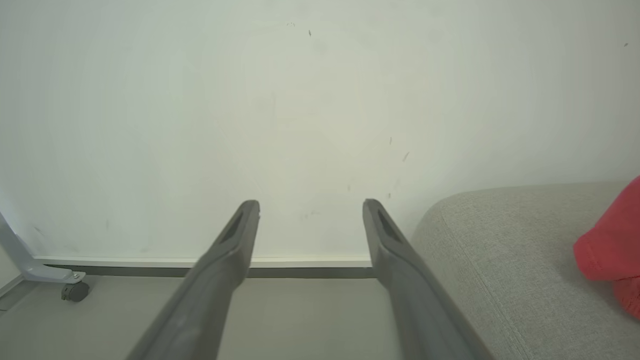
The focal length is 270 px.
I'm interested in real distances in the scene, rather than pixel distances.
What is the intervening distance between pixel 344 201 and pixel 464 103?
30.8cm

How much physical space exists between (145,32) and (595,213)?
2.525 feet

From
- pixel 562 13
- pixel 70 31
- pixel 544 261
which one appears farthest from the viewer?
pixel 70 31

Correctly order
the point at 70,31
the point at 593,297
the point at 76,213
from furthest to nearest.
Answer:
the point at 76,213, the point at 70,31, the point at 593,297

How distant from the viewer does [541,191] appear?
1.253 feet

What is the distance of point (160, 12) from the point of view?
19.23 inches

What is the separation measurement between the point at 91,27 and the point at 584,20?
2.922ft

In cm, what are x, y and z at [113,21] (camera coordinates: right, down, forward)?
(-39.4, -30.2, 50.2)

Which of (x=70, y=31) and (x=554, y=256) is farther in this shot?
(x=70, y=31)

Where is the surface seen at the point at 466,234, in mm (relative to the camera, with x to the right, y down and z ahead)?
(195, 72, 342)

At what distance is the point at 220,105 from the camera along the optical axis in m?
0.548

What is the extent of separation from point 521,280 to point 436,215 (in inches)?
6.53

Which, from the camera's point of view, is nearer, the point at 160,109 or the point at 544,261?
the point at 544,261

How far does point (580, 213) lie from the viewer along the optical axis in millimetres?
309

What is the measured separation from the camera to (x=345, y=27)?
1.545 feet

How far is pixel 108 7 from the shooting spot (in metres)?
0.492

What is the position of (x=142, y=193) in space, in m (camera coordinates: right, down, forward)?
(-0.456, 0.033, 0.662)

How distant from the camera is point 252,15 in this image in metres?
0.478

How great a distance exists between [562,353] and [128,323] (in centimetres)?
85.9

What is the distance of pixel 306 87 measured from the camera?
1.699 ft

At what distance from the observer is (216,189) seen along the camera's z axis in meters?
0.633

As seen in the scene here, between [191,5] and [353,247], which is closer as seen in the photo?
[191,5]

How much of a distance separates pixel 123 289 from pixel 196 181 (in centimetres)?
45.7
